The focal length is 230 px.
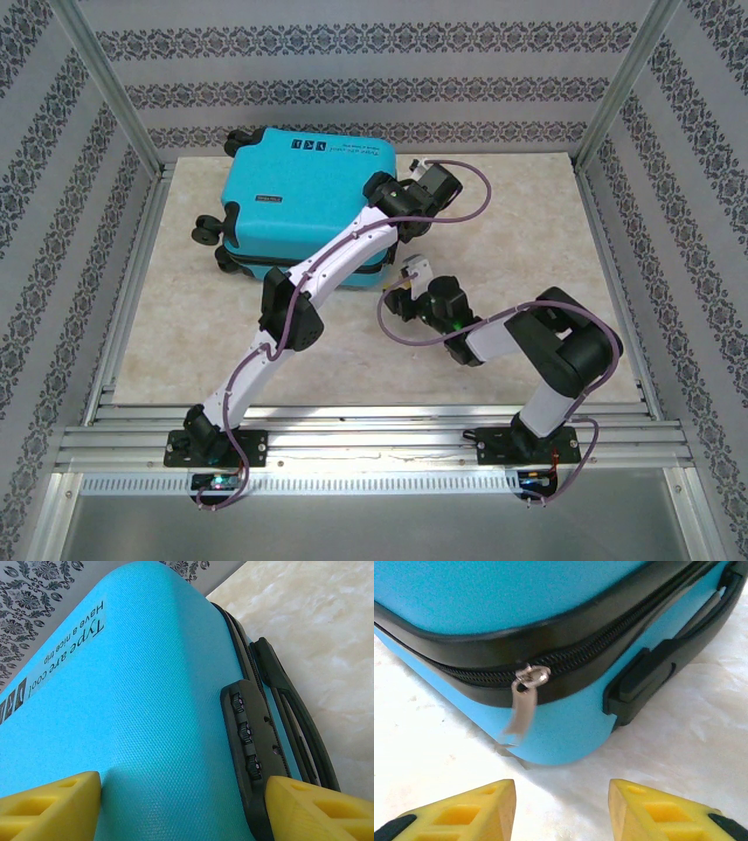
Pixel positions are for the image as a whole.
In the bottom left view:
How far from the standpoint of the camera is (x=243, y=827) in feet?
0.302

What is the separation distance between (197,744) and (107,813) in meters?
0.046

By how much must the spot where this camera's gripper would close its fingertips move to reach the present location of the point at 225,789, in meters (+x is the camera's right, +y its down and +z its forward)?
(0.016, 0.001, 0.000)

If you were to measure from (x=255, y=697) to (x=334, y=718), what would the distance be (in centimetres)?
15.2

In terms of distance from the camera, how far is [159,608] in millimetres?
126

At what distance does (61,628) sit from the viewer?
17.6 centimetres

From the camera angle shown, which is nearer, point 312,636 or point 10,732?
point 10,732

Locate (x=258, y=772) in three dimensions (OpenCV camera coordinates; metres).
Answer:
(0.033, 0.030, 0.099)

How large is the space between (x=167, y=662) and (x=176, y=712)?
2.6cm

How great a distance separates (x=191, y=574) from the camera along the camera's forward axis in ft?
1.139

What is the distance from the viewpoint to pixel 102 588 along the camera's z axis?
147 mm

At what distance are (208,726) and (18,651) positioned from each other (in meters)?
0.429

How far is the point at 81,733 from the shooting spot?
12.0 cm

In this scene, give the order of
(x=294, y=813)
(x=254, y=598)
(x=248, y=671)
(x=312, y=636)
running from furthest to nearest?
(x=254, y=598) > (x=312, y=636) > (x=248, y=671) > (x=294, y=813)

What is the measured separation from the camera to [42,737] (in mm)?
150

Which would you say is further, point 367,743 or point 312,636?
point 312,636

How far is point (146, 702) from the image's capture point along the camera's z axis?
0.335ft

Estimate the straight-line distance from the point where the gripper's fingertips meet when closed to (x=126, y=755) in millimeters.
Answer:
27

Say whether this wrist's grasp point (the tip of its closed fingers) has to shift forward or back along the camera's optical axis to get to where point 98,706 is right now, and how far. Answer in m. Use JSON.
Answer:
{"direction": "forward", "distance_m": 0.022}

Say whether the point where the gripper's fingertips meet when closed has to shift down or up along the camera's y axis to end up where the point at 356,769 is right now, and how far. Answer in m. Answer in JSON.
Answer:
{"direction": "down", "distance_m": 0.025}

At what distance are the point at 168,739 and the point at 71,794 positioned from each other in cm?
3.9

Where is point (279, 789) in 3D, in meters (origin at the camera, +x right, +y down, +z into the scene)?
(0.035, 0.031, 0.083)

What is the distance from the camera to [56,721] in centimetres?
14.2

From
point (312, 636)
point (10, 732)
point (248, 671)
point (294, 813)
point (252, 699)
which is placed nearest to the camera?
point (294, 813)

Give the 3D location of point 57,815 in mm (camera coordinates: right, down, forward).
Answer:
(-34, 31, 62)

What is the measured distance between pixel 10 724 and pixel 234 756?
7.84 inches

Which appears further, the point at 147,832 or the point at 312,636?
the point at 312,636
